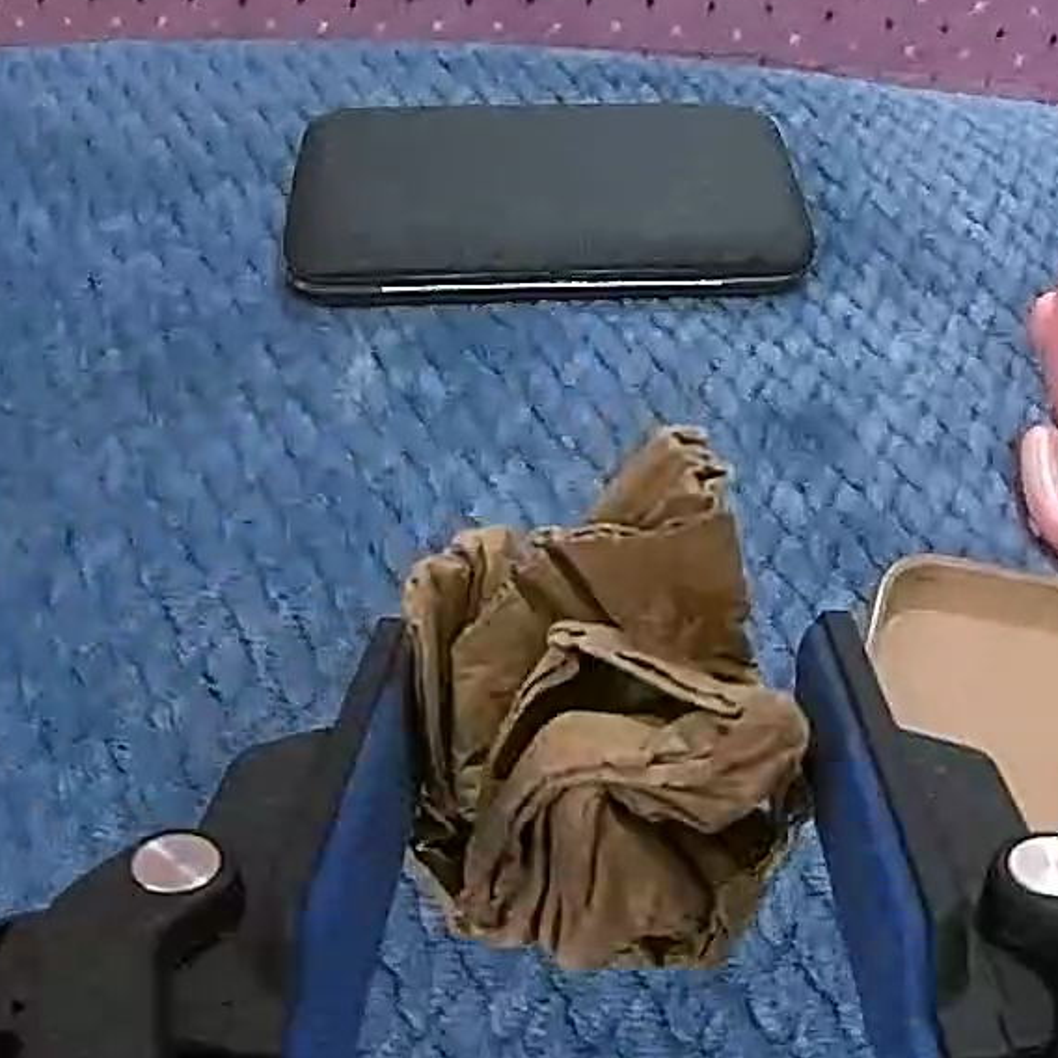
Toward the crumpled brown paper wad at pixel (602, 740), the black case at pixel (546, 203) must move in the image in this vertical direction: down.
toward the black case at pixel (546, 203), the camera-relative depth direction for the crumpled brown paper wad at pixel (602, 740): farther
